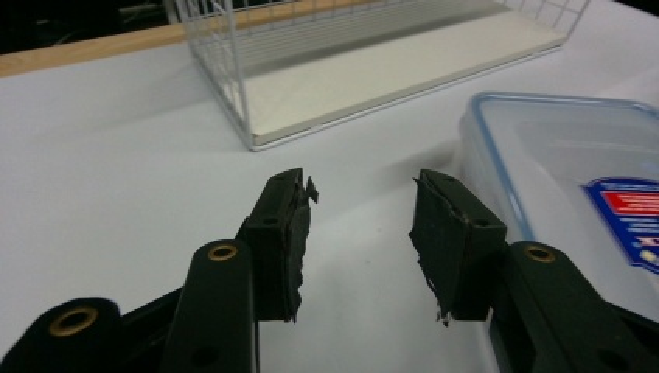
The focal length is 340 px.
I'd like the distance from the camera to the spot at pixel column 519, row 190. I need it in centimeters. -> 15.9 centimeters.
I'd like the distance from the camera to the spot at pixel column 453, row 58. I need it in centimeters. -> 34.4 centimeters.
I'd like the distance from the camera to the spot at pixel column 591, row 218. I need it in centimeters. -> 14.7 centimeters.
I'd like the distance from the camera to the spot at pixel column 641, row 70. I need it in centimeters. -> 36.9 centimeters.
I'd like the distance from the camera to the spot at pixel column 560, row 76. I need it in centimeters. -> 35.3 centimeters.
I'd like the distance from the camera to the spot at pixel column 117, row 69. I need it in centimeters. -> 33.1 centimeters.
